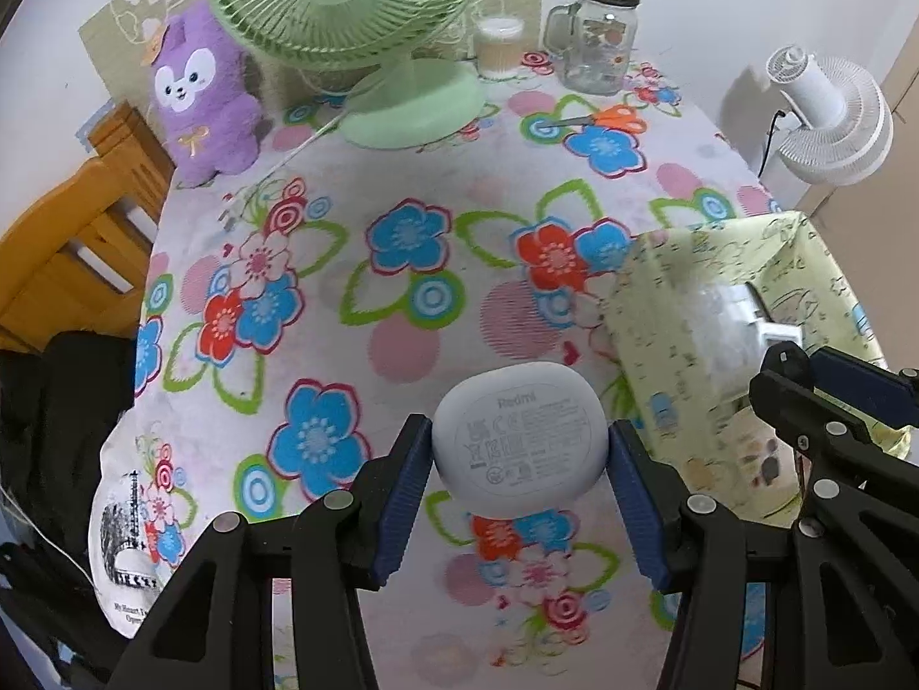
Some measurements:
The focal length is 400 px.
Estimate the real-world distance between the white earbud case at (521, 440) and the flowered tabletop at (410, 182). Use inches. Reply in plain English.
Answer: That's roughly 12 inches.
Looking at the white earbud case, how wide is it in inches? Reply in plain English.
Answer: 2 inches, roughly.
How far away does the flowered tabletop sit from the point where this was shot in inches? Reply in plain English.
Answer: It's roughly 14 inches from the lens.
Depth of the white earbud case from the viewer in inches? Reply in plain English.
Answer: The white earbud case sits about 4 inches away.
